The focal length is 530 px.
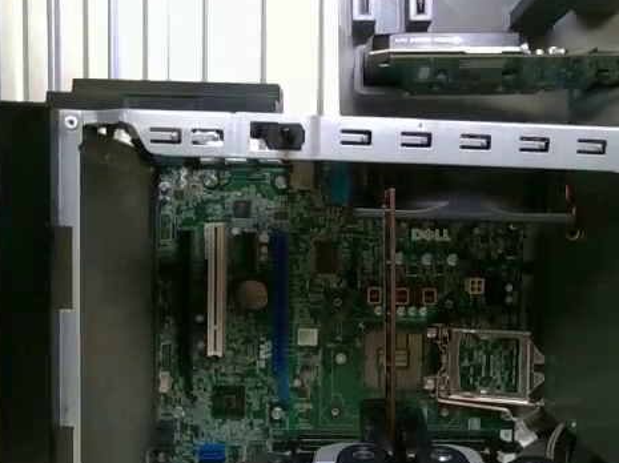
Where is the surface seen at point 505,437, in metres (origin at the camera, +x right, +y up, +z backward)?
(0.135, -0.142, -0.346)

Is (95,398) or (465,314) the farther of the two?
(465,314)

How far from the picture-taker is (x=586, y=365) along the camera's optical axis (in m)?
0.268

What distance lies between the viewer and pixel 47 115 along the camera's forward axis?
0.199 meters

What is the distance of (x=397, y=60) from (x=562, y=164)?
0.423 feet

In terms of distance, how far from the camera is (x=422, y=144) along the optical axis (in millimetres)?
192

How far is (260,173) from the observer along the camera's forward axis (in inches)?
13.92

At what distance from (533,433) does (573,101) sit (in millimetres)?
232

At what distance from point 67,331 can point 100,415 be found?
100 mm

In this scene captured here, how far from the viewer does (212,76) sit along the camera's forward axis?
0.364m

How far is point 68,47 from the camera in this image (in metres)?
0.368

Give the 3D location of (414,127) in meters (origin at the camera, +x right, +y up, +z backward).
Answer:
(0.039, 0.038, -0.192)

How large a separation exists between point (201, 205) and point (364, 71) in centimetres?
13.6

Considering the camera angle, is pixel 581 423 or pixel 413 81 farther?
pixel 413 81

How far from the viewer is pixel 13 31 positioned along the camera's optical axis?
370mm

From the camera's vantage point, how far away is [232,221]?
354mm

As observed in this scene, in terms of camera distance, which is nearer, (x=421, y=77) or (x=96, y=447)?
(x=96, y=447)
